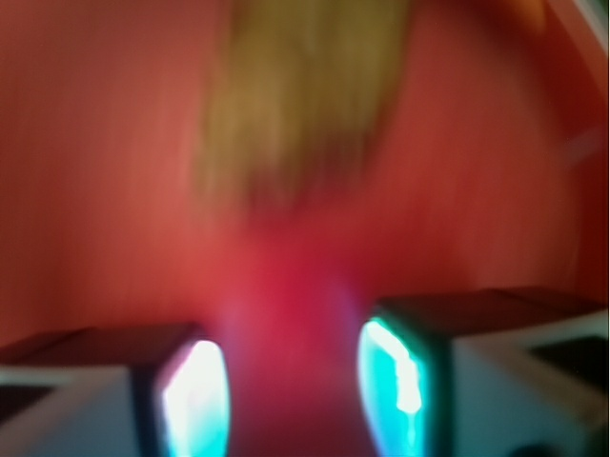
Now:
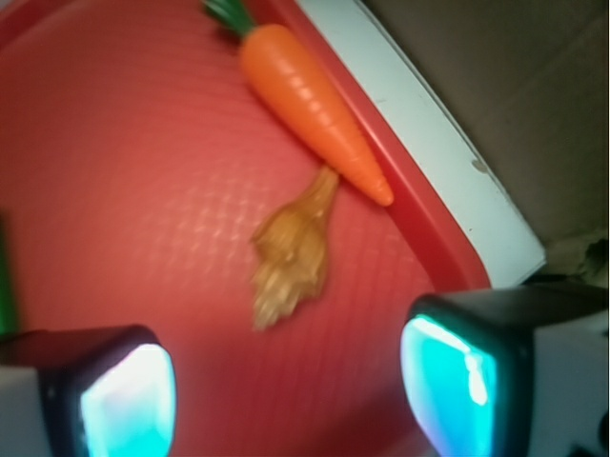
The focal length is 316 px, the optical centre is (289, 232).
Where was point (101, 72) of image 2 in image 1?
out of view
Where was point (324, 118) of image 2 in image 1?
out of view
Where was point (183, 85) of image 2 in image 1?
out of view
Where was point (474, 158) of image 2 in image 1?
out of view
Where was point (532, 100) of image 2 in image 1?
out of view
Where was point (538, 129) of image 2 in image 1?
out of view
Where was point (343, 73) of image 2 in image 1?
out of view
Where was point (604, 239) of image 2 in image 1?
out of view
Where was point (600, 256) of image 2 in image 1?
out of view
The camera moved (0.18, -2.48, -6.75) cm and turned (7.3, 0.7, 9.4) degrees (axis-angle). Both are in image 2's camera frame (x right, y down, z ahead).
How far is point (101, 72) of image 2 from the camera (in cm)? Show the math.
Same point in image 1: out of view, so can't triangulate
Estimated depth ≈ 15.1 cm
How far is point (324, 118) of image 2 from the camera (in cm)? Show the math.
Same point in image 1: out of view, so can't triangulate
Estimated depth ≈ 12.8 cm
